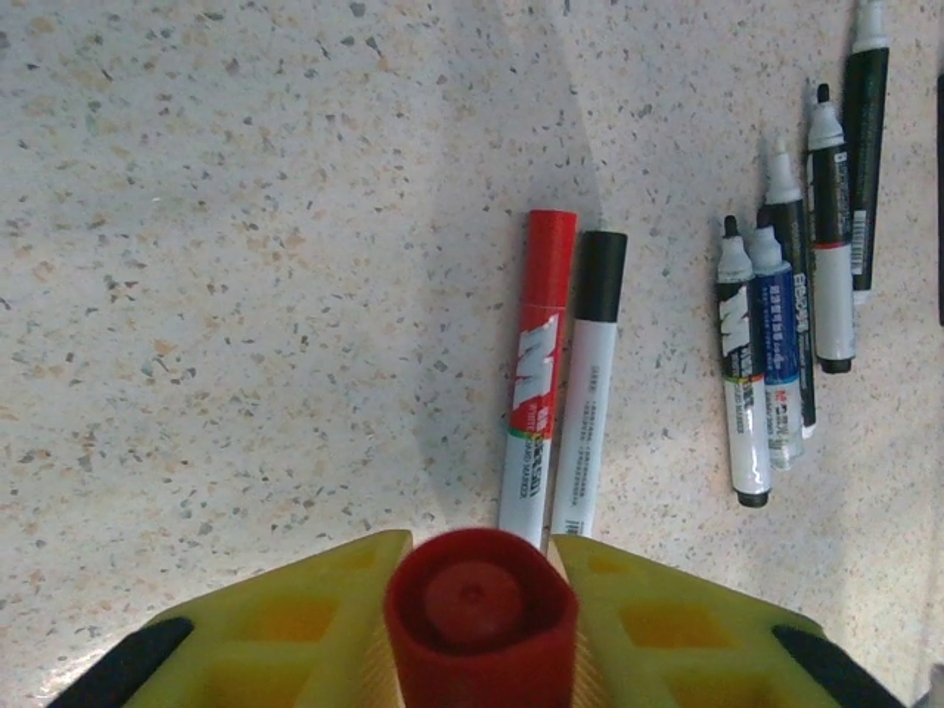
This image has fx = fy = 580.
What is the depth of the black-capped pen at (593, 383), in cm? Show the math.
True span ≈ 1.5 cm
Edges: (568, 381), (609, 385)
Apparent span = √((609 - 568)² + (385 - 381)²) = 41 px
Depth = focal length × true span / apparent span = 580 × 1.5 / 41 = 21.2 cm
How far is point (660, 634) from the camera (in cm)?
7.1
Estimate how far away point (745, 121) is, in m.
0.235
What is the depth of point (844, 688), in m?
0.052
